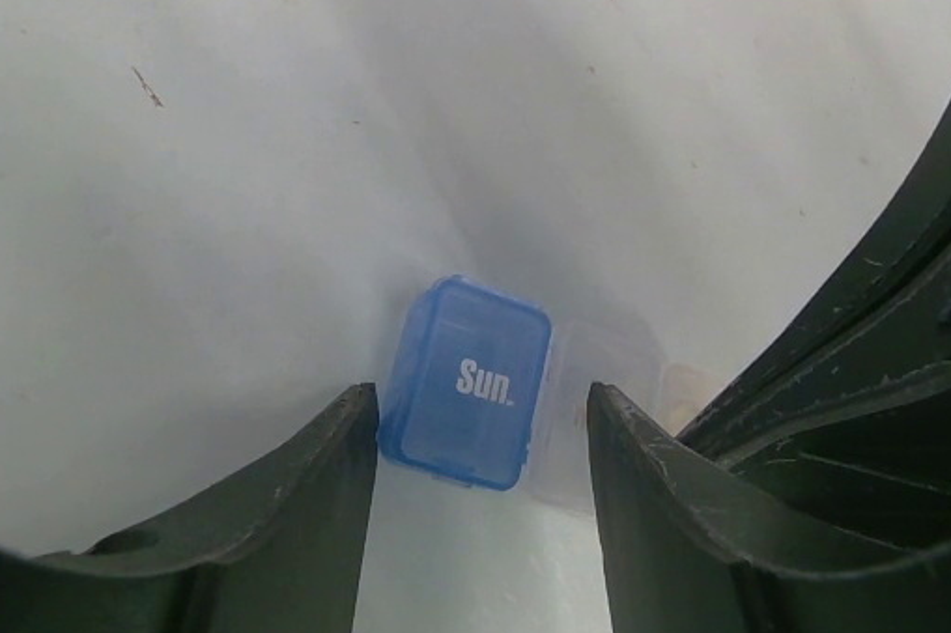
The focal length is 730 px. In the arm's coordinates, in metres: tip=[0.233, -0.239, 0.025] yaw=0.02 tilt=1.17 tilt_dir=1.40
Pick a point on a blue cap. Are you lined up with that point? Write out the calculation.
Blue cap: at (460, 398)
Spot straight below the gripper: (481, 378)
Gap right in the image ≈ -0.006 m
Gap up in the image ≈ -0.005 m
Image right, in the arm's axes = (cos(yaw), sin(yaw)) = (cos(0.02), sin(0.02)) = (1.000, 0.020)
Image up, in the arm's axes = (-sin(yaw), cos(yaw)) = (-0.020, 1.000)
Move = gap right · image right + gap up · image up = -0.006 · (1.000, 0.020) + (-0.005) · (-0.020, 1.000) = (-0.006, -0.005) m
Goal = tip + move = (0.233, -0.239) + (-0.006, -0.005) = (0.227, -0.244) m
Distance to move = √((-0.006)² + (-0.005)²) = 0.008 m
Lined up (within 0.02 m)? 0.008 < 0.02, so yes
